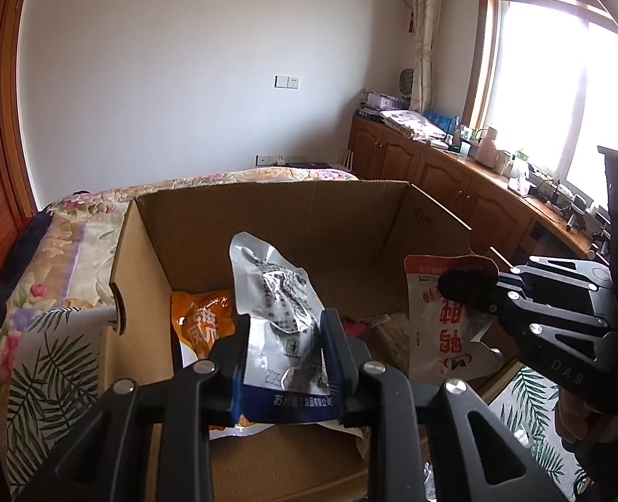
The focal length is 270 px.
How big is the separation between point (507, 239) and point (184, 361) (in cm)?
138.1

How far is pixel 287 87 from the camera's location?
1660 mm

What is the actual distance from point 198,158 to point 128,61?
2.903 ft

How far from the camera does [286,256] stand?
0.300 metres

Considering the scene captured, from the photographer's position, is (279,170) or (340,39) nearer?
(279,170)

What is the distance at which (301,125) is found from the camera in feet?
6.199

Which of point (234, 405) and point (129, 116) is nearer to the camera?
point (234, 405)

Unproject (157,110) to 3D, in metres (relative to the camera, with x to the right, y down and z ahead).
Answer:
(-0.963, -0.906, 1.381)

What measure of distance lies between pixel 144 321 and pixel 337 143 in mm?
2189

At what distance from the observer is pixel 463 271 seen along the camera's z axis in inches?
5.97

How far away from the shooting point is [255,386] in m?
0.083

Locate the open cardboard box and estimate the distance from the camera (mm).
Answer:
(276, 204), 257 mm

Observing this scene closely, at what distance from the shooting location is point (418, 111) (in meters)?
1.674

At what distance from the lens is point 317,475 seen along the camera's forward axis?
0.507 ft

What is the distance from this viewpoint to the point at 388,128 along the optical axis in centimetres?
168.5

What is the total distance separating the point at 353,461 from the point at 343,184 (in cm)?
25.9

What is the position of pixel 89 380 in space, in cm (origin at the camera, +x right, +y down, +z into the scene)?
(-19.9, 12.2, 16.7)

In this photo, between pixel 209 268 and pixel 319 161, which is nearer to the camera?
pixel 209 268
